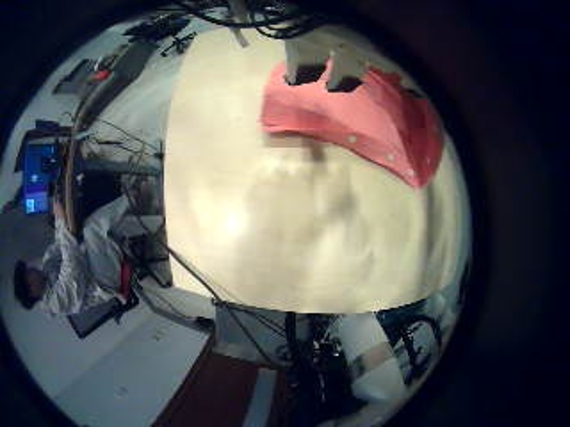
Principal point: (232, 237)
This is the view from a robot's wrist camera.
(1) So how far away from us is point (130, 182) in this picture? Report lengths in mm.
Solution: Point (130, 182) sits about 1151 millimetres away.
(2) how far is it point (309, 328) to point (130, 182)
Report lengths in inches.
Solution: Around 71.1 inches.
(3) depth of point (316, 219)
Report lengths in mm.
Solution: 167 millimetres, roughly.
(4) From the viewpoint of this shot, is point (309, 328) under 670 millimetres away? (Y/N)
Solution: Y
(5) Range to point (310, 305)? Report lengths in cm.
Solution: About 19.9 centimetres.
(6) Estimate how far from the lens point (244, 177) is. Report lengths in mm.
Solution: Estimated at 181 millimetres.
